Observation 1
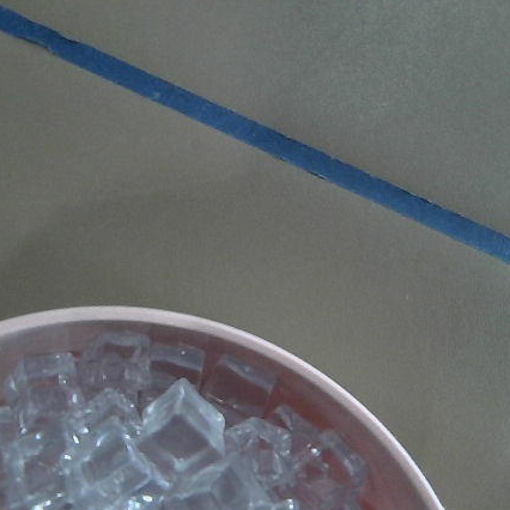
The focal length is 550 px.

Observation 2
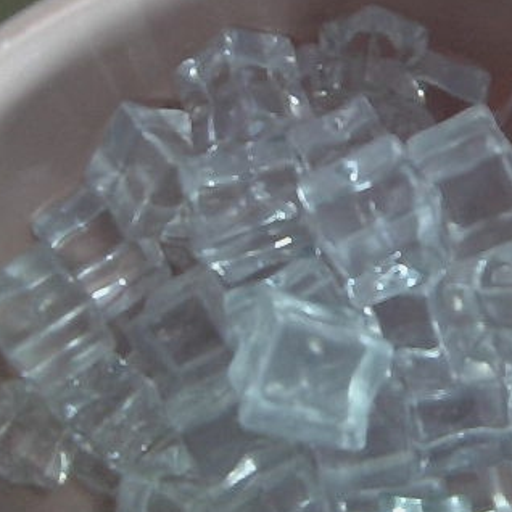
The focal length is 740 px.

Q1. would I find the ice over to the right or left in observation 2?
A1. Right

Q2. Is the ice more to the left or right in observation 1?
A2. Left

